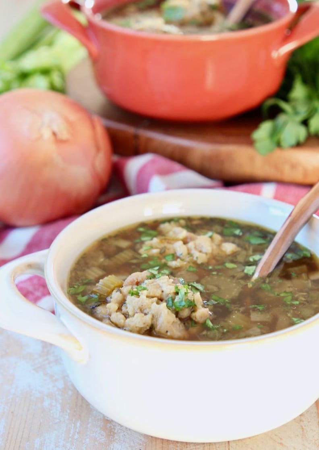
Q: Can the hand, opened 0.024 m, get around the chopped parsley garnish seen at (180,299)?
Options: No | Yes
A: Yes
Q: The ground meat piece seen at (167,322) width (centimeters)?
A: 1.2 cm.
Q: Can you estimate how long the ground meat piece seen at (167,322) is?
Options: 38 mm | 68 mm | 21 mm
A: 21 mm
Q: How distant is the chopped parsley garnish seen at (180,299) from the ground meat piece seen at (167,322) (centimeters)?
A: 1.5 cm.
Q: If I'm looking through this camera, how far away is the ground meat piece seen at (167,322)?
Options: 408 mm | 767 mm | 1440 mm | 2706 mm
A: 408 mm
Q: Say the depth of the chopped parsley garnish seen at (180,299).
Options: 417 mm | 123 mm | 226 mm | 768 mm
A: 417 mm
